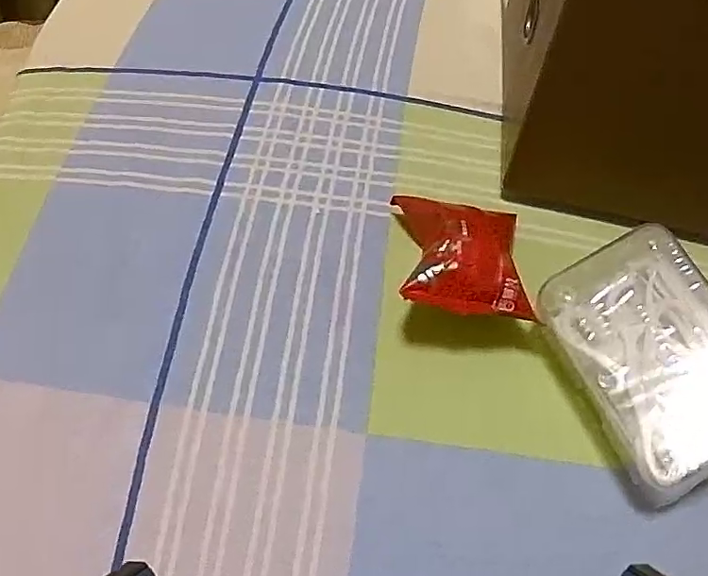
> What's the camera's distance to the surface at (3,185)?
29.0cm
> How far do you reckon the surface at (522,312) is from the surface at (57,66)?
26.8cm
> Please tell me the depth of the surface at (592,492) as seen from the camera.
22.5cm
> Depth-wise, how much farther is the surface at (57,66) than the surface at (116,398)?
10.3cm
> Pick the nearer of the surface at (166,10) and the surface at (522,312).
The surface at (522,312)
